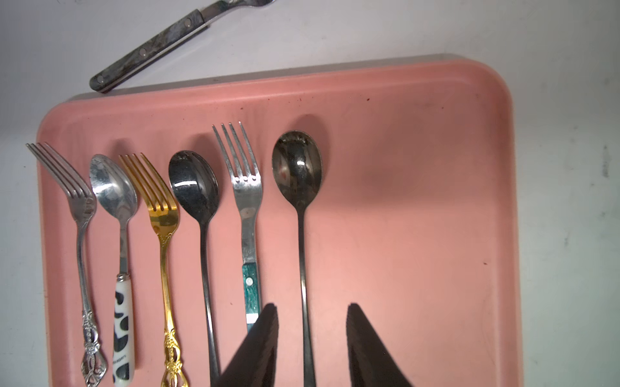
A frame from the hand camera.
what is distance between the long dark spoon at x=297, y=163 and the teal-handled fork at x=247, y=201 About 5.4 cm apart.
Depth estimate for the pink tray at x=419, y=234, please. Close to 16.8 cm.
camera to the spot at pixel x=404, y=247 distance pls Maybe 16.9 cm.
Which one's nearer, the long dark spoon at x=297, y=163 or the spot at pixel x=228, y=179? The long dark spoon at x=297, y=163 sits closer.
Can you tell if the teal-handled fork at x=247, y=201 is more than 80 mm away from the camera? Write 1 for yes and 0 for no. 1
